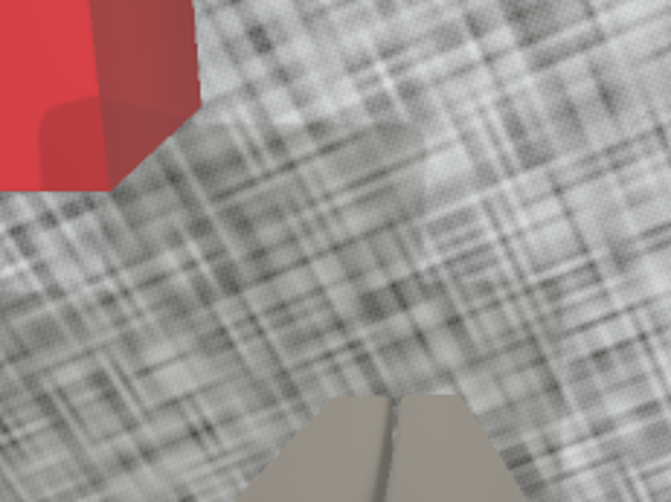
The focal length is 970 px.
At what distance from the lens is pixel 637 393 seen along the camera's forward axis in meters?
0.233

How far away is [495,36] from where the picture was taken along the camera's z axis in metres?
0.204

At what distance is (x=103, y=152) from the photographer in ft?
0.545

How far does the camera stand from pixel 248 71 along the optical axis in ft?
0.706

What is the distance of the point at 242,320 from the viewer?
9.45 inches
